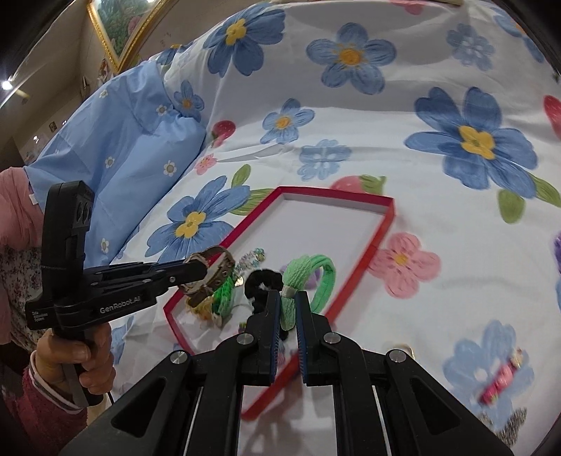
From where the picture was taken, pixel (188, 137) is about 0.604 metres away.
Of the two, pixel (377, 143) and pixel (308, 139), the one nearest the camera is pixel (377, 143).
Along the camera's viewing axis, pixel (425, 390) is 0.046 metres out.
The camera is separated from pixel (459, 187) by 0.221 metres.
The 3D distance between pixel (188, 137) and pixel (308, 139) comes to 0.428 metres.
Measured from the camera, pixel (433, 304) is 0.165 metres away.
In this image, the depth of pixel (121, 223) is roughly 0.511 metres.
